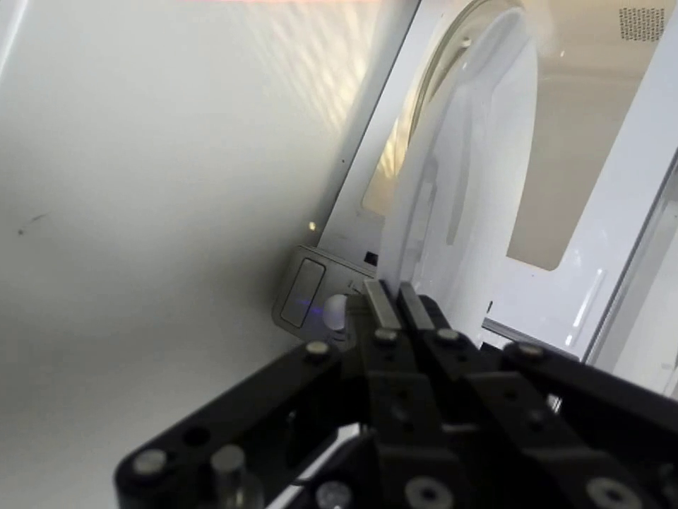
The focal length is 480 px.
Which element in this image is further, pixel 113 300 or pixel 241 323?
pixel 241 323

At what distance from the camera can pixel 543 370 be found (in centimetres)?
11.8

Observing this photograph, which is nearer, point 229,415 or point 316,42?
point 229,415

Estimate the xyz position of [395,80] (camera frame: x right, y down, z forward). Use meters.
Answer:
(0.053, -0.165, 0.466)

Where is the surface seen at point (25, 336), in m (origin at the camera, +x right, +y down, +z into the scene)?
(-0.196, 0.052, 0.285)

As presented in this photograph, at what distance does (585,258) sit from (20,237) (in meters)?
0.366

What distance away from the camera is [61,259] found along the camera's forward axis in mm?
288

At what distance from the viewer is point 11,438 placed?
11.82 inches

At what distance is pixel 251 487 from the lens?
8.8 centimetres

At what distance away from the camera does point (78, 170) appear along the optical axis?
27.8cm

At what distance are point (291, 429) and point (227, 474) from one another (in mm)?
25

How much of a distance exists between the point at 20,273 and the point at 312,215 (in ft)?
0.870

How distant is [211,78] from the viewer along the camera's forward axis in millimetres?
332

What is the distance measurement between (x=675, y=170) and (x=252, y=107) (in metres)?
0.295

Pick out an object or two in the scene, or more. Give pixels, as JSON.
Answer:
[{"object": "plate", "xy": [477, 191]}]

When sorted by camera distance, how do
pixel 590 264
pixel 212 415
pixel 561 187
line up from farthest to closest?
pixel 561 187 → pixel 590 264 → pixel 212 415

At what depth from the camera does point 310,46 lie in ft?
1.301

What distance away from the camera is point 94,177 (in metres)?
0.287
